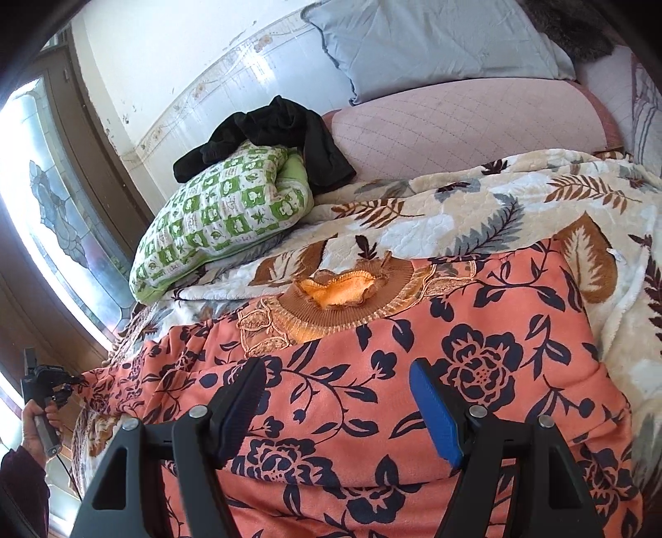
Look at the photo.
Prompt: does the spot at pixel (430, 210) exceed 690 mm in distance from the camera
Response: No.

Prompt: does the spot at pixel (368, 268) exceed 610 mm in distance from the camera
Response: No.

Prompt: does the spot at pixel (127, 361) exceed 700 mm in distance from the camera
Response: No.

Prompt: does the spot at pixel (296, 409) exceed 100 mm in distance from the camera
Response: Yes.

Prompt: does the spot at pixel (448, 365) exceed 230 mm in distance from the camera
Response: No.

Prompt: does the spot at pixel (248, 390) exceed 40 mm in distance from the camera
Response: Yes.

